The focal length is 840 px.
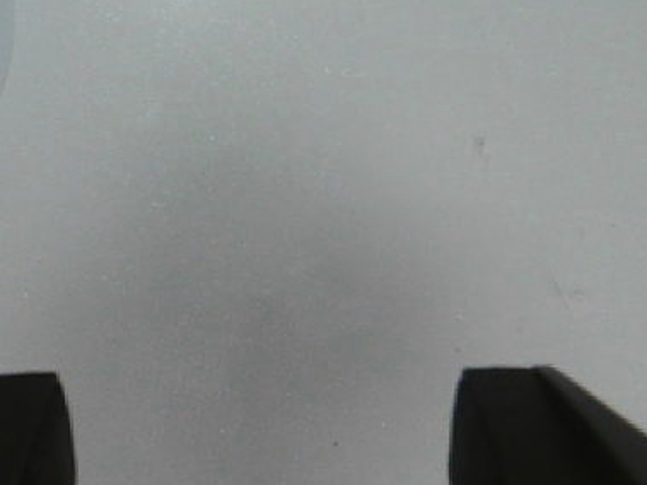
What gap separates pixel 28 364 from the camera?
30.9cm

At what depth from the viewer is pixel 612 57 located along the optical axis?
0.328 meters

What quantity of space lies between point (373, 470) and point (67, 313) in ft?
0.412

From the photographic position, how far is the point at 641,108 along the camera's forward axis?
0.324 m

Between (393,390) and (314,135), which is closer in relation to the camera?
(393,390)

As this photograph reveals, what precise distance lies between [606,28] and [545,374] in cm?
25.5

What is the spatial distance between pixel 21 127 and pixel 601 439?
0.944ft

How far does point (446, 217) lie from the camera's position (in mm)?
317

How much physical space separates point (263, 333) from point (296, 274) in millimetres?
25

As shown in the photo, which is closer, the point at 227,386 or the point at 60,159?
the point at 227,386

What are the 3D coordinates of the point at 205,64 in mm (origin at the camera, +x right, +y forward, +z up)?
(-47, 333, 72)

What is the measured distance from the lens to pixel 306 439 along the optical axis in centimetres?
30.1

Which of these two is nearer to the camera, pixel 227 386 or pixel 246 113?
pixel 227 386

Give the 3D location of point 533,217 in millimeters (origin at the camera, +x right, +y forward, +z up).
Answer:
(76, 316, 9)

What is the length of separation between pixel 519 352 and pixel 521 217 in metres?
0.049

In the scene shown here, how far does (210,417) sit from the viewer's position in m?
0.304

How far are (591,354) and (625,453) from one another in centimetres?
22.4

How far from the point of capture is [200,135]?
32.6 cm

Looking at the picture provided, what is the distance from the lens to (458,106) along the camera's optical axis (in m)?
0.326

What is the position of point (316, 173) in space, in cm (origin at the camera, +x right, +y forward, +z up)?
(-0.3, 32.2, 2.6)

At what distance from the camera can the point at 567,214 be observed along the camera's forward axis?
31.6 cm
